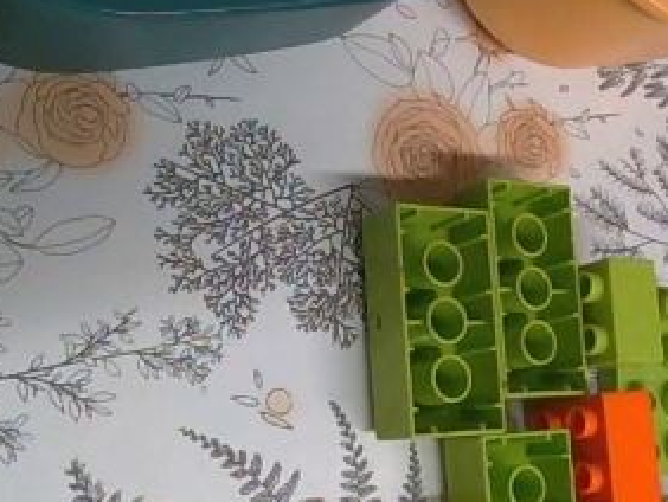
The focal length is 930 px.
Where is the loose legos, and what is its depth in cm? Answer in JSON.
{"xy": [553, 474], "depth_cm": 27.0}
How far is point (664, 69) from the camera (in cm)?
34.4
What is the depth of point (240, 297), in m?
0.248
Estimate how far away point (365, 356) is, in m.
0.265
